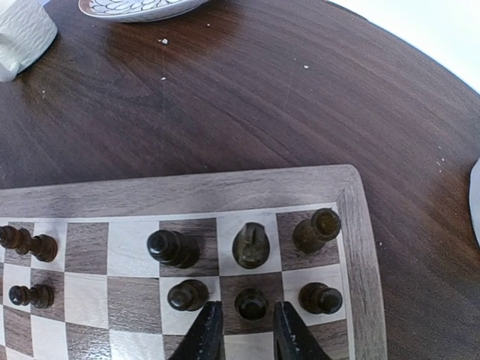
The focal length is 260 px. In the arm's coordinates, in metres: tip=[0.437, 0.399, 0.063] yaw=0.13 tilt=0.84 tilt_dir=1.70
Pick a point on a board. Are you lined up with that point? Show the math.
Board: at (187, 191)
Spot straight below the gripper: (247, 313)
Offset right in the image ≈ -0.031 m
Offset up in the image ≈ 0.062 m
Image right, in the arm's axes = (cos(yaw), sin(yaw)) = (cos(0.13), sin(0.13)) = (0.992, 0.130)
Image up, in the arm's axes = (-sin(yaw), cos(yaw)) = (-0.130, 0.992)
Move = offset right * image right + offset up * image up = -0.031 * (0.992, 0.130) + 0.062 * (-0.130, 0.992) = (-0.039, 0.057) m
New position = tip + move = (0.437, 0.399) + (-0.039, 0.057) = (0.398, 0.456) m
Distance to move = sqrt((-0.039)^2 + 0.057^2) = 0.069 m
Lined up (within 0.02 m)? 0.069 >= 0.02, so no
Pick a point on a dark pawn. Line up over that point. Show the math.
Dark pawn: at (251, 303)
Spot straight below the gripper: (247, 313)
Offset right in the image ≈ 0.002 m
Offset up in the image ≈ 0.005 m
Image right, in the arm's axes = (cos(yaw), sin(yaw)) = (cos(0.13), sin(0.13)) = (0.992, 0.130)
Image up, in the arm's axes = (-sin(yaw), cos(yaw)) = (-0.130, 0.992)
Move = offset right * image right + offset up * image up = 0.002 * (0.992, 0.130) + 0.005 * (-0.130, 0.992) = (0.001, 0.005) m
New position = tip + move = (0.437, 0.399) + (0.001, 0.005) = (0.438, 0.404) m
Distance to move = sqrt(0.001^2 + 0.005^2) = 0.005 m
Lined up before the move (within 0.02 m)? 0.005 < 0.02, so yes
